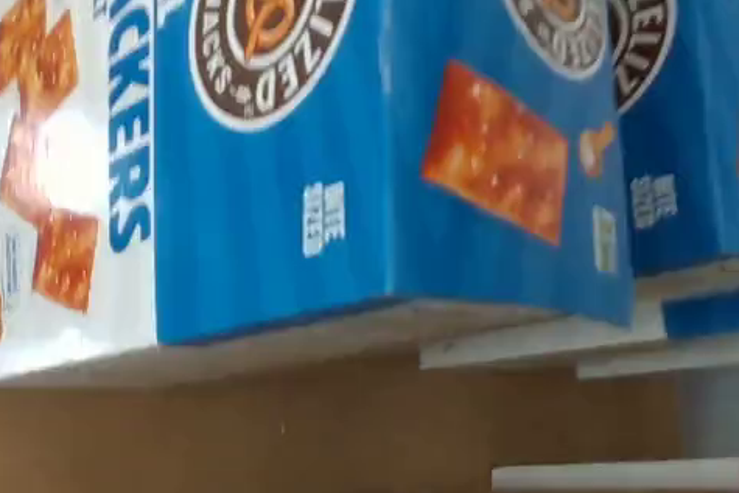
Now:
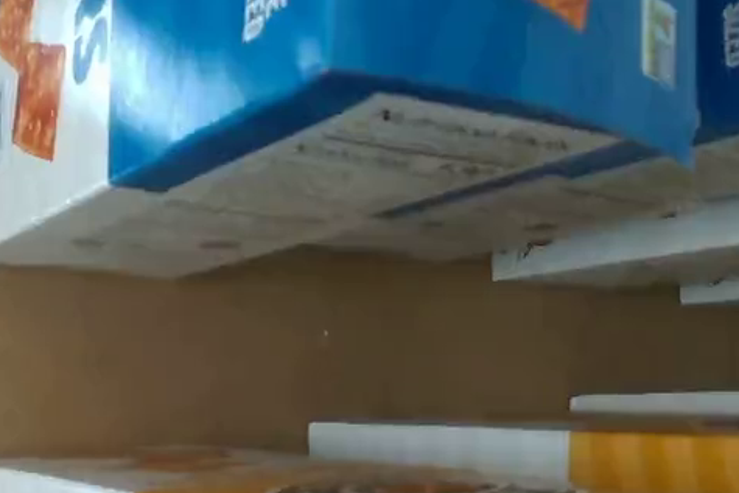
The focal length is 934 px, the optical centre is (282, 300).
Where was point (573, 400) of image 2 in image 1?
[495, 472]
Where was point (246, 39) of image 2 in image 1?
[306, 253]
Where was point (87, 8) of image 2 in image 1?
[124, 192]
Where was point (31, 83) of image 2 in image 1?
[56, 242]
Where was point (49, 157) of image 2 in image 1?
[82, 310]
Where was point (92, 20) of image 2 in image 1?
[130, 203]
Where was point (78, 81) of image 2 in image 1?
[116, 251]
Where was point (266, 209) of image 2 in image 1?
[278, 351]
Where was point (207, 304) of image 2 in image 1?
[180, 409]
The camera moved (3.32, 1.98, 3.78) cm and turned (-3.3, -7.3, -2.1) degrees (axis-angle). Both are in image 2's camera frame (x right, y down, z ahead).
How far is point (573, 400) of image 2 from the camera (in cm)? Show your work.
Match in image 1: (495, 472)
Lens distortion: small
Without the rotation = (495, 472) rotated by (3.3, 7.3, 2.1) degrees = (616, 432)
Disparity in x = 616 - 573 = 43 px
Pixels from centre = 616 - 282 = 334 px
Depth = (focal length * move right - pixels from centre * move ahead) / disparity = (934 * 3.32 - 334 * 3.78) / 43 = (3100.88 - 1262.52) / 43 = 1838.36 / 43 = 42.8 cm
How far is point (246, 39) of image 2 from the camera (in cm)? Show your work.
Match in image 1: (306, 253)
Lens distortion: small
Without the rotation = (306, 253) rotated by (3.3, 7.3, 2.1) degrees = (429, 201)
Disparity in x = 429 - 246 = 183 px
Pixels from centre = 429 - 282 = 147 px
Depth = (focal length * move right - pixels from centre * move ahead) / disparity = (934 * 3.32 - 147 * 3.78) / 183 = (3100.88 - 555.66) / 183 = 2545.22 / 183 = 13.9 cm
